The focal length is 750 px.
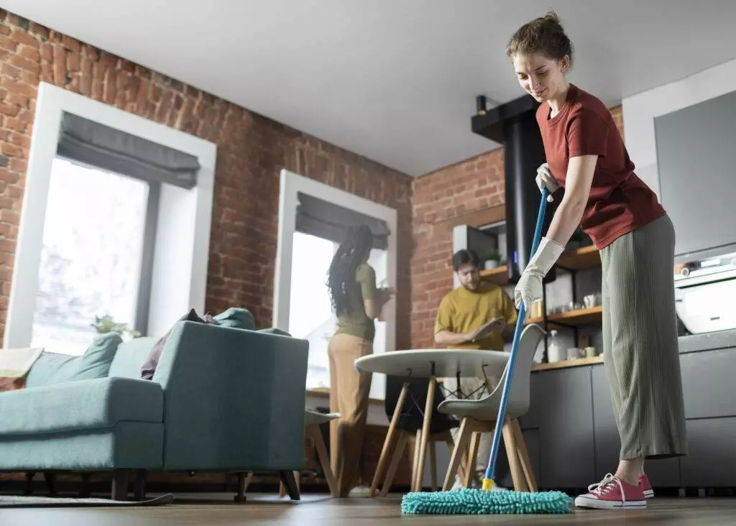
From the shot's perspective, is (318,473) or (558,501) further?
(318,473)

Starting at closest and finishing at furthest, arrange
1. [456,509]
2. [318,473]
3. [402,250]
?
[456,509] → [318,473] → [402,250]

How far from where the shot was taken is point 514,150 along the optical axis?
5172mm

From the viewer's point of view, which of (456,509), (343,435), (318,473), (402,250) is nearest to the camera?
(456,509)

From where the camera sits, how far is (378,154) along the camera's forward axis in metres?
6.40

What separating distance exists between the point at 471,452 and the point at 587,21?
2.55 meters

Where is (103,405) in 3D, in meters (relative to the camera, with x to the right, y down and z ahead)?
(-0.89, 0.48, 2.53)

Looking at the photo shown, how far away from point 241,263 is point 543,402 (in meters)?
2.28

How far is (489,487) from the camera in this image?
1.81 metres

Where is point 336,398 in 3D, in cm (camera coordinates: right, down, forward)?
(-17, 75, 418)

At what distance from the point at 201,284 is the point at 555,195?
298cm

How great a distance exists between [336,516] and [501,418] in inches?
22.7

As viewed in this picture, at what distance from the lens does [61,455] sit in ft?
9.00

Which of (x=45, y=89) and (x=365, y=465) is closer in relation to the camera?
(x=45, y=89)

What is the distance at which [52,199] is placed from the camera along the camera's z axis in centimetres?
475

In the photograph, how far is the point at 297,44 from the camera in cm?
478

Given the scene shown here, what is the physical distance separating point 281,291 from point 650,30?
117 inches

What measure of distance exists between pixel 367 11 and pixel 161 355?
2.52 m

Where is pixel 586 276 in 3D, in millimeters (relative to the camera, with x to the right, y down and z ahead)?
(1549, 94, 5336)

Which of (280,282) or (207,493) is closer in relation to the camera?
(207,493)

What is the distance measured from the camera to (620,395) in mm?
2145

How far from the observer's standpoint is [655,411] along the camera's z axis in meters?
2.05

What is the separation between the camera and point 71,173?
489 centimetres
